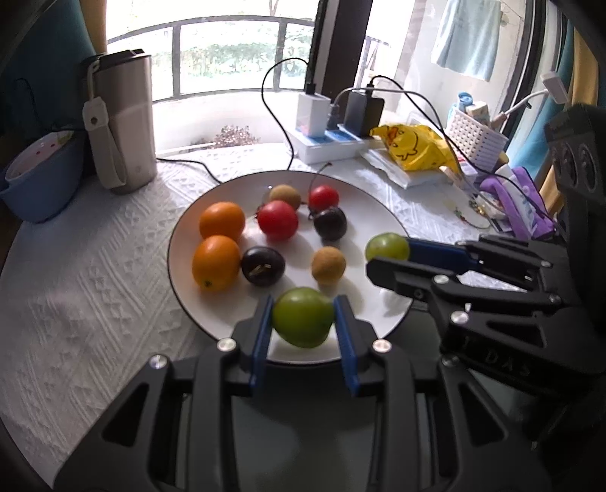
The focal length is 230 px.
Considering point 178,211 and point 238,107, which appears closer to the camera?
point 178,211

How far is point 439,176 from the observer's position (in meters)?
0.292

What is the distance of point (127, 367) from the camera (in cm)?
10.2

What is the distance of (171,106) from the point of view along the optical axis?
1193mm

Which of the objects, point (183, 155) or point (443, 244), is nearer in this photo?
point (443, 244)

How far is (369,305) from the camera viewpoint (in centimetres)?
14.9

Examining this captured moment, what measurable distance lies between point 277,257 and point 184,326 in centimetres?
7.8

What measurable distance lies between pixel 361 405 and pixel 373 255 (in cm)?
9.4

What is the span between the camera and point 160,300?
5.50 inches

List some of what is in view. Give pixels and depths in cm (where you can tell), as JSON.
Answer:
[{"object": "strap", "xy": [99, 136]}, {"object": "yellow duck-print bag", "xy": [413, 147], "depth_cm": 25.8}, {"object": "round green plum-like fruit", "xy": [302, 317], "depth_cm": 10.0}, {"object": "white perforated basket", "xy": [475, 138], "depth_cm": 27.9}, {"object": "blue bowl", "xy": [41, 178]}, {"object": "white textured cloth", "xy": [83, 287]}]

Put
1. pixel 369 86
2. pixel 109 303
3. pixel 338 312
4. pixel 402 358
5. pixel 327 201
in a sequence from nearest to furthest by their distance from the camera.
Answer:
pixel 402 358 < pixel 338 312 < pixel 109 303 < pixel 327 201 < pixel 369 86

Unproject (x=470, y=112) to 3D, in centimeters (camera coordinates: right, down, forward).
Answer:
(29.0, -22.4, 26.9)

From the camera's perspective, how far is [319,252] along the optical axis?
0.495 ft

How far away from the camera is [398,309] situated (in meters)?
0.128

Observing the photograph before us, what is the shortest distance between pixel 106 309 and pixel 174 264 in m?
0.076

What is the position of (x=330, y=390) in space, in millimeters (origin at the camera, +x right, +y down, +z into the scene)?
(18, 86, 116)

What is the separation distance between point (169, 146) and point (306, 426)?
1.775 meters

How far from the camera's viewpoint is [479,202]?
277 mm
